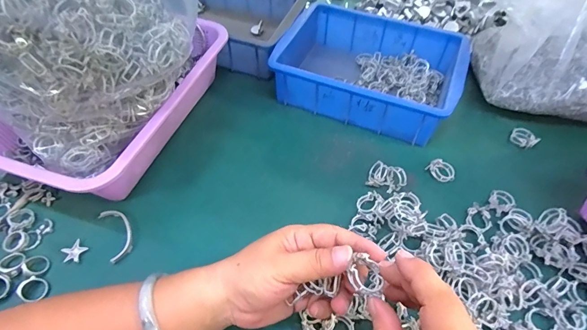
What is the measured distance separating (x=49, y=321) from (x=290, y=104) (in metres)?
0.368

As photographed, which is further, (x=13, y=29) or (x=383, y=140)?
(x=383, y=140)

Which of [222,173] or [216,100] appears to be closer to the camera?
[222,173]

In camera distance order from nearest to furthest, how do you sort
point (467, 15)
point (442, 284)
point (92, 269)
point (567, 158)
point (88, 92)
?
point (442, 284) → point (88, 92) → point (92, 269) → point (567, 158) → point (467, 15)

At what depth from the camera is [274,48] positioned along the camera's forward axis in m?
0.475

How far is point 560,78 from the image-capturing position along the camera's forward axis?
0.433 m

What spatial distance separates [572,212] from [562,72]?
0.177 meters

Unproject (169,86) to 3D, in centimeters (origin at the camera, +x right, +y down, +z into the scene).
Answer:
(-14.1, -9.0, 38.9)

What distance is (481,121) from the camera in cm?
48.7

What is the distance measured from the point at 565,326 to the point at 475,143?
0.762ft

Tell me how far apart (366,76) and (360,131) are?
0.321 ft

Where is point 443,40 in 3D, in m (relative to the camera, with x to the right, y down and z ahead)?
(0.221, -0.183, 0.501)

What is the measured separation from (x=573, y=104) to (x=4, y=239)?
685 mm

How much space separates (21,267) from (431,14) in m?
0.664

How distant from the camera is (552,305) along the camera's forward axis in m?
0.322

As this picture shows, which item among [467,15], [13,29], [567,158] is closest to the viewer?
[13,29]

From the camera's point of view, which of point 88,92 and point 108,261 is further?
point 108,261

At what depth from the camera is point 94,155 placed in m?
0.362

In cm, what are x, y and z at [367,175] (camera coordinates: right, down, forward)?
(9.1, 1.3, 42.2)

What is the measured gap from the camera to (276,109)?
0.503 meters

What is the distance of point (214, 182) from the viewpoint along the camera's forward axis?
43.0cm

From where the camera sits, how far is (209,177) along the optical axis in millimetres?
432

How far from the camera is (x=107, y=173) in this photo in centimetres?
33.1
